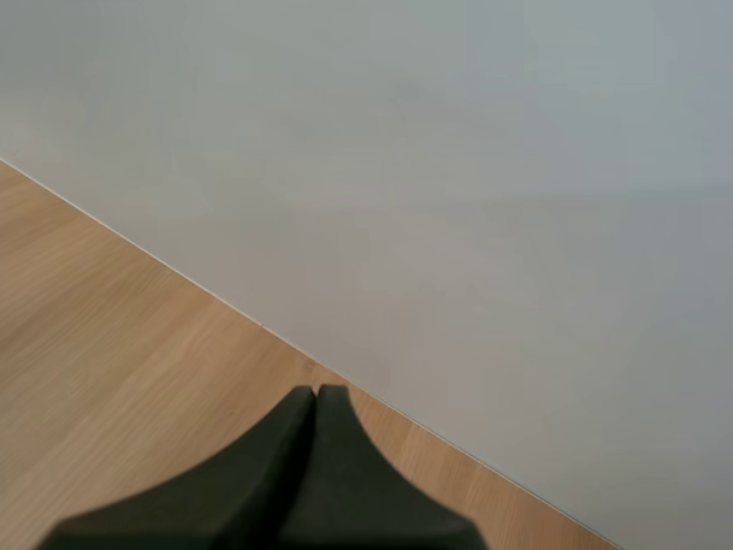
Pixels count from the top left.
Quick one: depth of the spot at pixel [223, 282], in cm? 52.6
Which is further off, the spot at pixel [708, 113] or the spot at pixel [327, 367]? spot at pixel [327, 367]
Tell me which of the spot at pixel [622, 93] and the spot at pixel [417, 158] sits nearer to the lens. spot at pixel [622, 93]
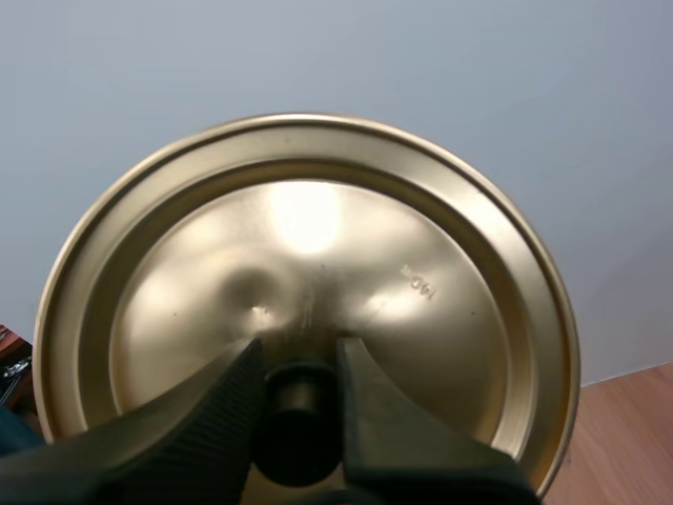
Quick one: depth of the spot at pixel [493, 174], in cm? 37.6
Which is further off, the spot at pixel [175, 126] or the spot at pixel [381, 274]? spot at pixel [175, 126]
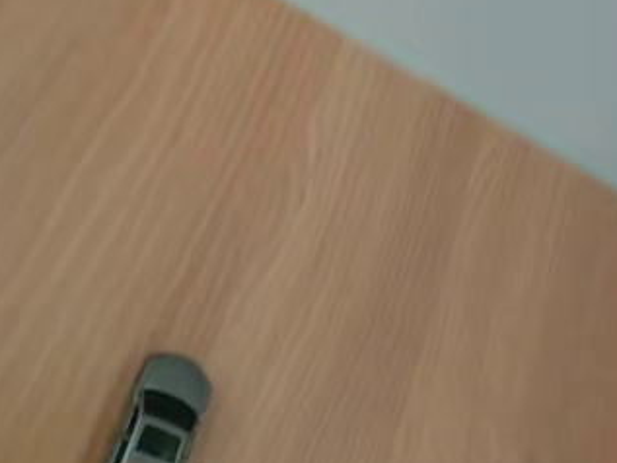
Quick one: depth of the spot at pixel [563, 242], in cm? 38.2
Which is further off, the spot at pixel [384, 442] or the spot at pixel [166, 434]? spot at pixel [384, 442]
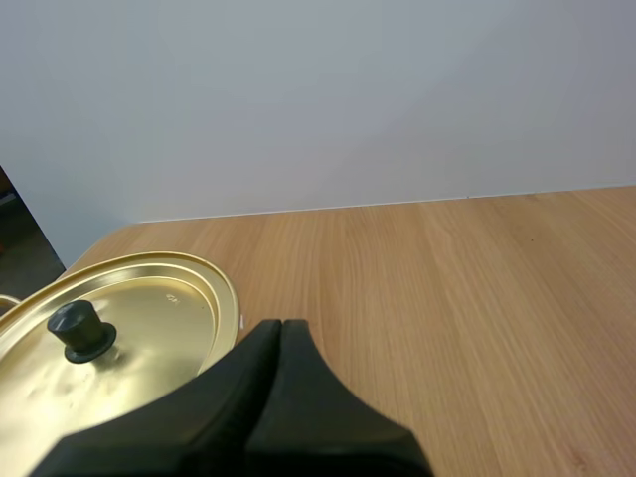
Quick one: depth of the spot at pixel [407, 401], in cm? 25.1
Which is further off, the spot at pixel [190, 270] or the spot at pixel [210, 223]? spot at pixel [210, 223]
